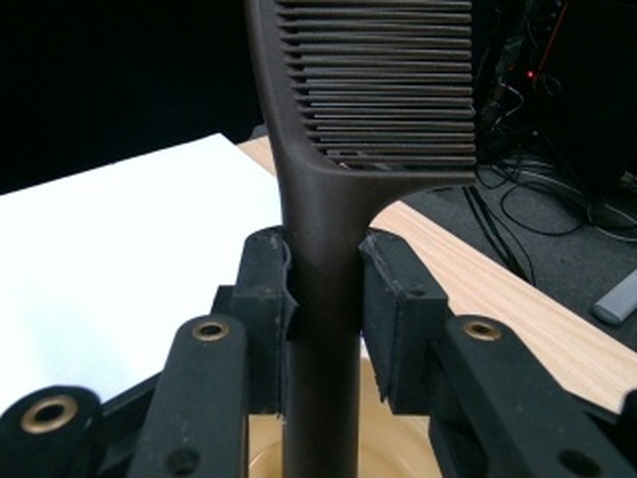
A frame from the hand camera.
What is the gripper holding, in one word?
Comb

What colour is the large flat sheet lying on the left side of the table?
The sheet is white.

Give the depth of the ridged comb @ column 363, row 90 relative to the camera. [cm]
9.4

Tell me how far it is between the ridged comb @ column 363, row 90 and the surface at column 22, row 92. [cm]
54.3

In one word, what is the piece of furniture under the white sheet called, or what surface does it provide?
Table

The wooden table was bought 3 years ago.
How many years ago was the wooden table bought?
3 years ago

